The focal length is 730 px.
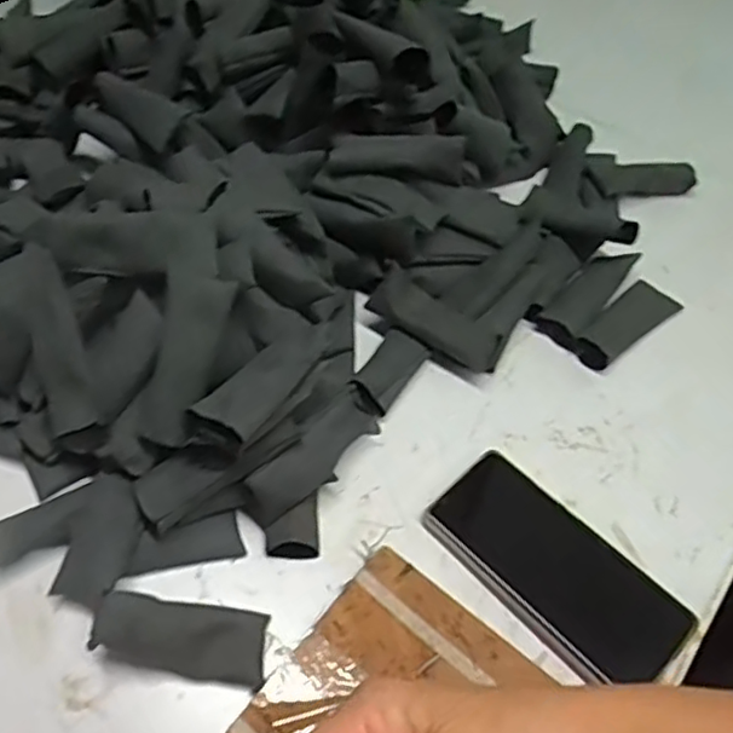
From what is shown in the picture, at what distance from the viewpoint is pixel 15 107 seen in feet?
2.259

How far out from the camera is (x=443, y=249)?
584mm

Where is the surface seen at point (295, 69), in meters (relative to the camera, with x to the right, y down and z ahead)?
(-0.057, -0.240, 0.575)

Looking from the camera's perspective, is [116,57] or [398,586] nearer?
[398,586]

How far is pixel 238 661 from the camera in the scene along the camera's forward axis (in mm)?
418

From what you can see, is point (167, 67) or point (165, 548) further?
point (167, 67)

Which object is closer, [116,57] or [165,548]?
[165,548]

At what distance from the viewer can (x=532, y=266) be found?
58.0 centimetres

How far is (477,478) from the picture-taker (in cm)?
50.0

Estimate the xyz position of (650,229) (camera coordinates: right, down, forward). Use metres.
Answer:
(0.246, -0.120, 0.640)

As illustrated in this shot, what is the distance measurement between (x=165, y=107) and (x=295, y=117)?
11.2cm

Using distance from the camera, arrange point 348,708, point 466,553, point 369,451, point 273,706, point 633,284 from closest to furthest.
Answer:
point 348,708 < point 273,706 < point 466,553 < point 369,451 < point 633,284

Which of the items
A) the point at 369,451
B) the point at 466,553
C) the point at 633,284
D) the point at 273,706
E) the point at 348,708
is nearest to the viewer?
the point at 348,708

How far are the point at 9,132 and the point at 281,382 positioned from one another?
0.404 m

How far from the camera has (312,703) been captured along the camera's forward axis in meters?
0.419

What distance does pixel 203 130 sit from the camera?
0.613 metres

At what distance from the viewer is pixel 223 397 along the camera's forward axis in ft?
1.376

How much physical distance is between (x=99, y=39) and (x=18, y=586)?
1.598 ft

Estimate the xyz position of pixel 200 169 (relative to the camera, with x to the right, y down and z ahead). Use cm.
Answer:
(-12.4, -14.6, 52.9)

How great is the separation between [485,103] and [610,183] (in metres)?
0.143

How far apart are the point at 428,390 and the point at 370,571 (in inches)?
5.92

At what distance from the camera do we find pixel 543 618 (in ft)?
1.482

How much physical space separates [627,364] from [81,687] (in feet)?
1.434
